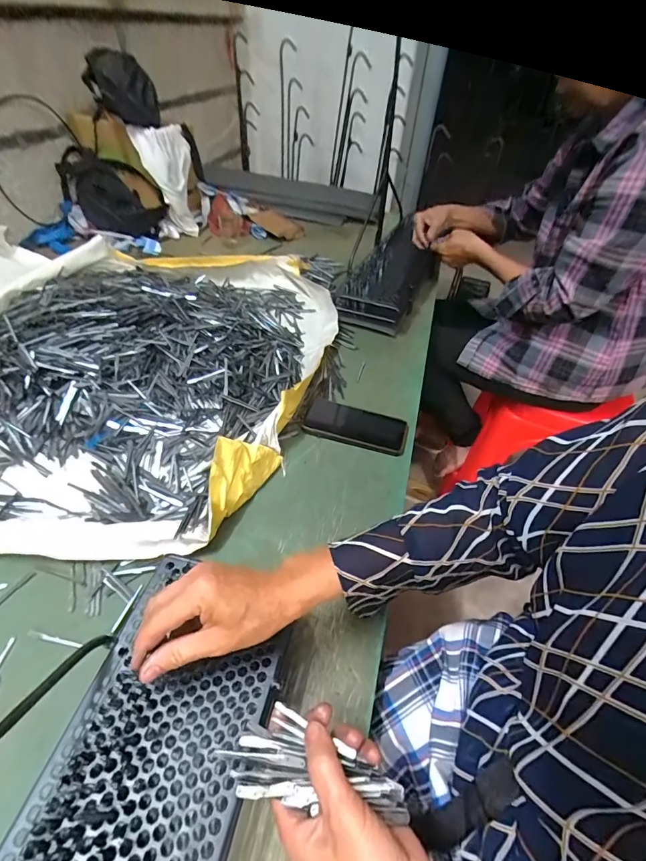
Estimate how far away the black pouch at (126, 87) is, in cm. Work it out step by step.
Edges: (93, 48), (156, 127)
True span ~ 24.9 cm
Apparent span = sqrt((156 - 93)**2 + (127 - 48)**2) = 101 px
Focal length ~ 400 px
Distance from the camera = focal length * true span / apparent span = 400 * 24.9 / 101 = 98.6 cm
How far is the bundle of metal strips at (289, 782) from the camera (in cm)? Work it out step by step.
Edges: (248, 724), (408, 824)
True span ~ 13.6 cm
Apparent span = sqrt((408 - 248)**2 + (824 - 724)**2) = 189 px
Distance from the camera = focal length * true span / apparent span = 400 * 13.6 / 189 = 28.8 cm
